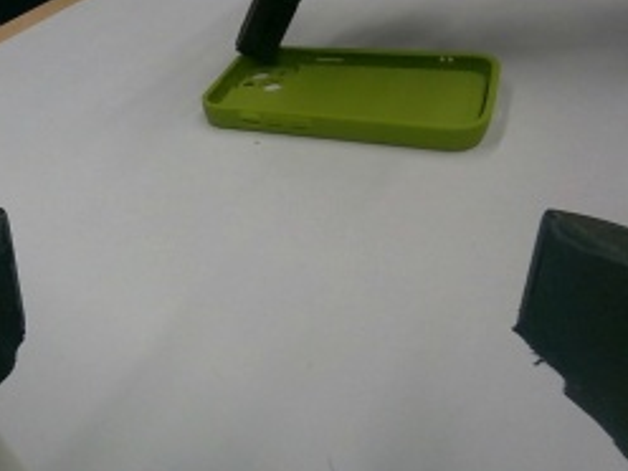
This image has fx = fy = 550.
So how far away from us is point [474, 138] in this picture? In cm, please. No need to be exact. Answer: The camera is 28 cm from point [474, 138].
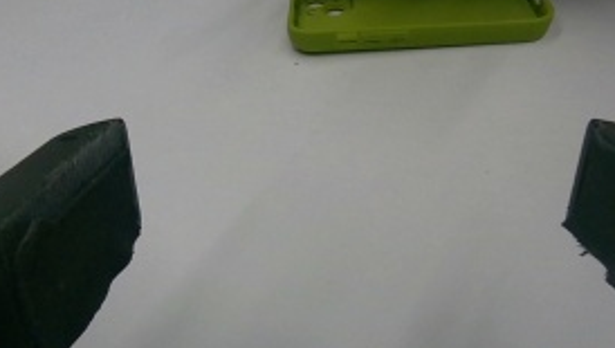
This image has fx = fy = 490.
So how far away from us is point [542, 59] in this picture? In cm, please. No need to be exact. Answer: The camera is 26 cm from point [542, 59].
